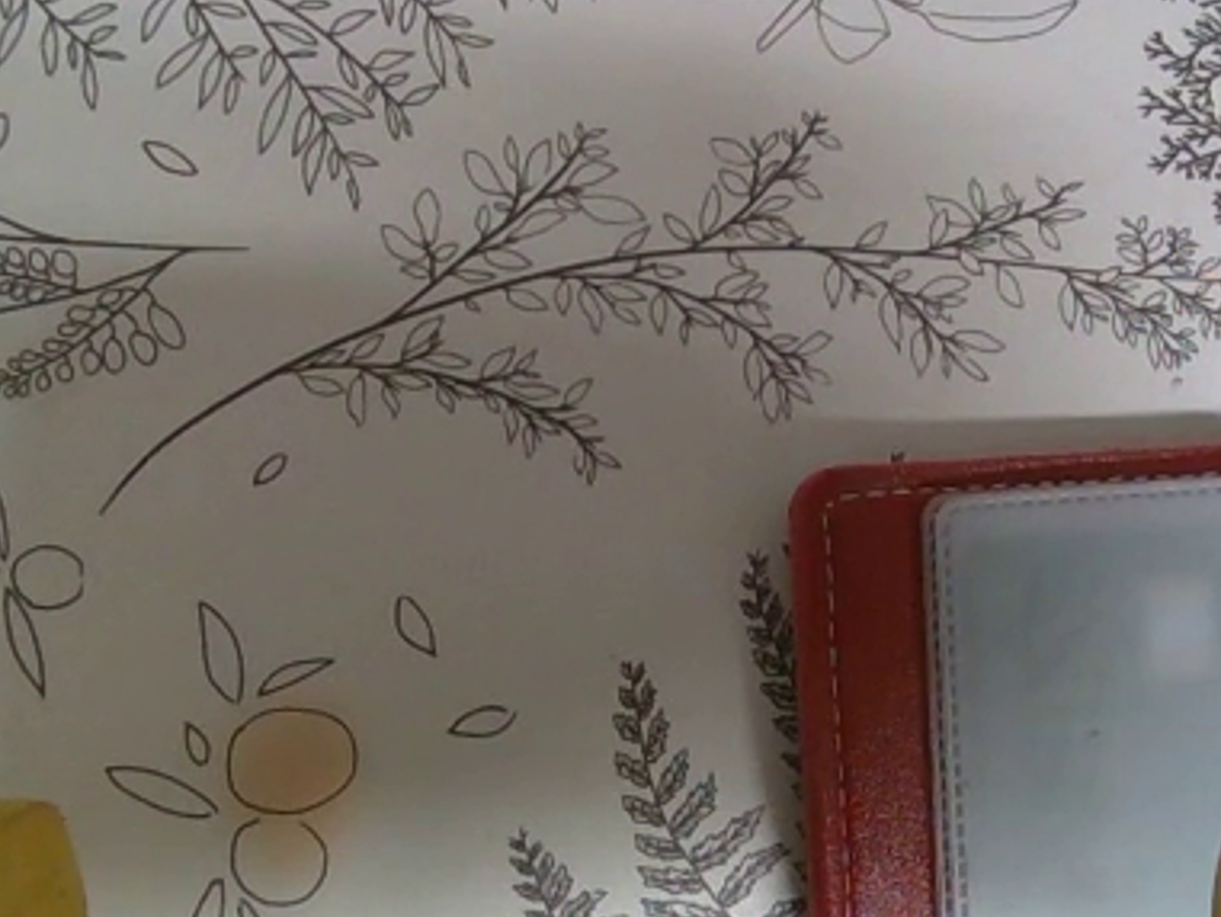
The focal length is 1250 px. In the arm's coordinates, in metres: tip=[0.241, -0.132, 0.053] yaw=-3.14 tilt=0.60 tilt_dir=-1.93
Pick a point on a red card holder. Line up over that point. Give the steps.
Red card holder: pixel (857, 517)
Going straight down, the gripper lands at: (601, 756)
Error right in the image ≈ 0.027 m
Error up in the image ≈ 0.025 m
Image right, in the arm's axes = (cos(yaw), sin(yaw)) = (cos(-3.14), sin(-3.14)) = (-1.000, -0.002)
Image up, in the arm's axes = (-sin(yaw), cos(yaw)) = (0.002, -1.000)
Move = error right × image right + error up × image up = 0.027 × (-1.000, -0.002) + 0.025 × (0.002, -1.000) = (-0.027, -0.025) m
New position = tip + move = (0.241, -0.132) + (-0.027, -0.025) = (0.214, -0.157) m
Length of the move = √((-0.027)² + (-0.025)²) = 0.037 m
Lined up before moving (within 0.02 m)? 0.037 ≥ 0.02, so no
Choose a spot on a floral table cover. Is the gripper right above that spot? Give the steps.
Floral table cover: pixel (315, 133)
Going straight down, the gripper lands at: (601, 756)
Error right in the image ≈ -0.030 m
Error up in the image ≈ 0.067 m
Image right, in the arm's axes = (cos(yaw), sin(yaw)) = (cos(-3.14), sin(-3.14)) = (-1.000, -0.002)
Image up, in the arm's axes = (-sin(yaw), cos(yaw)) = (0.002, -1.000)
Move = error right × image right + error up × image up = -0.030 × (-1.000, -0.002) + 0.067 × (0.002, -1.000) = (0.030, -0.067) m
New position = tip + move = (0.241, -0.132) + (0.030, -0.067) = (0.271, -0.199) m
Length of the move = √(0.030² + (-0.067)²) = 0.073 m
Lined up (within 0.02 m)? 0.073 ≥ 0.02, so no
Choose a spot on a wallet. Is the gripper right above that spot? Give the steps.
Wallet: pixel (1068, 655)
Going straight down, the gripper lands at: (601, 756)
Error right in the image ≈ 0.050 m
Error up in the image ≈ 0.010 m
Image right, in the arm's axes = (cos(yaw), sin(yaw)) = (cos(-3.14), sin(-3.14)) = (-1.000, -0.002)
Image up, in the arm's axes = (-sin(yaw), cos(yaw)) = (0.002, -1.000)
Move = error right × image right + error up × image up = 0.050 × (-1.000, -0.002) + 0.010 × (0.002, -1.000) = (-0.050, -0.010) m
New position = tip + move = (0.241, -0.132) + (-0.050, -0.010) = (0.191, -0.142) m
Length of the move = √((-0.050)² + (-0.010)²) = 0.051 m
Lined up (within 0.02 m)? 0.051 ≥ 0.02, so no
